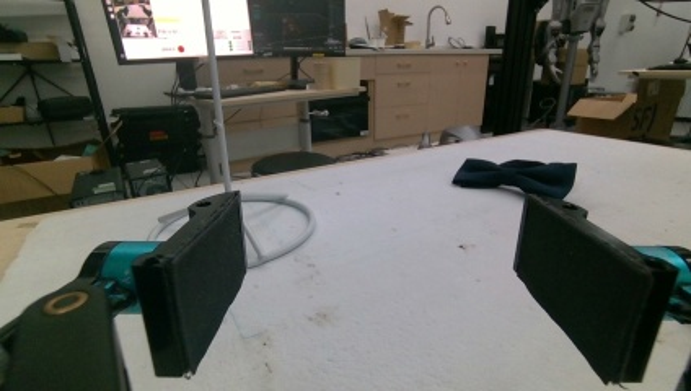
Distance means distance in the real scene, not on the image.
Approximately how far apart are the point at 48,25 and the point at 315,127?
1865 millimetres

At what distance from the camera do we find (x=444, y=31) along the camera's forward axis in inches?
137.40

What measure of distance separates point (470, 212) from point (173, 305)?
30.1 centimetres

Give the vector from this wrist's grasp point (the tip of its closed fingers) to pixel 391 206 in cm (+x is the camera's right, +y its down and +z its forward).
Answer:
(3.6, 0.3, 23.5)

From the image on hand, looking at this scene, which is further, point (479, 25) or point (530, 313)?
point (479, 25)

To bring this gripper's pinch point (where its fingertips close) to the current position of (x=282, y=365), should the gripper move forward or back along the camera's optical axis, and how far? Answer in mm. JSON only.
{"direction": "forward", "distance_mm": 55}

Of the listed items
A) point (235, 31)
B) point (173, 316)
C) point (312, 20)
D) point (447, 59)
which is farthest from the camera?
point (447, 59)

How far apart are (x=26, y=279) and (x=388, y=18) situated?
3.38 meters

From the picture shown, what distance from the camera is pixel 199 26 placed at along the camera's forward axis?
1524 mm

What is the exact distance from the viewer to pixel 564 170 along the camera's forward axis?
1.143ft

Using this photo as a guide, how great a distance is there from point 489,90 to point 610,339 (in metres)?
3.87

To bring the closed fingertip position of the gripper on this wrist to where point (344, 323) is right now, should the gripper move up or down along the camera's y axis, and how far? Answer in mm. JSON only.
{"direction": "down", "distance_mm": 63}

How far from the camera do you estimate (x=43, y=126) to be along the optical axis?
2391 millimetres

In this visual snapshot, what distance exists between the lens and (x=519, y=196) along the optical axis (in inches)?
14.31

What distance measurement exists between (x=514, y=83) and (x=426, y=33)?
7.525 ft

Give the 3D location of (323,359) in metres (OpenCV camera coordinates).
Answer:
(-0.011, 0.080, 0.172)

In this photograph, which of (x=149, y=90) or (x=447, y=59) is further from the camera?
(x=447, y=59)

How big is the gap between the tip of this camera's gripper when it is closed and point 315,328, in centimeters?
10.5

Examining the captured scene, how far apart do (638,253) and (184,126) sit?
2721 millimetres

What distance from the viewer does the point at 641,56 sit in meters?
4.43

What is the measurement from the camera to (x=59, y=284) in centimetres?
23.8

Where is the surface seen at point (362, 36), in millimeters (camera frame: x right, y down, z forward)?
(151, -1423, 3166)

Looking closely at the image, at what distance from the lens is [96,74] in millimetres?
2463

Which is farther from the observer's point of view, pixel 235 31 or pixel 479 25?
pixel 479 25

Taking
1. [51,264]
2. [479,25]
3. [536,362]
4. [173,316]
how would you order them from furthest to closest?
1. [479,25]
2. [51,264]
3. [536,362]
4. [173,316]

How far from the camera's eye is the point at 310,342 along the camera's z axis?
7.17 inches

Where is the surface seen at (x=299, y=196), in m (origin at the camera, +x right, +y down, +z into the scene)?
(-0.050, 0.001, 0.381)
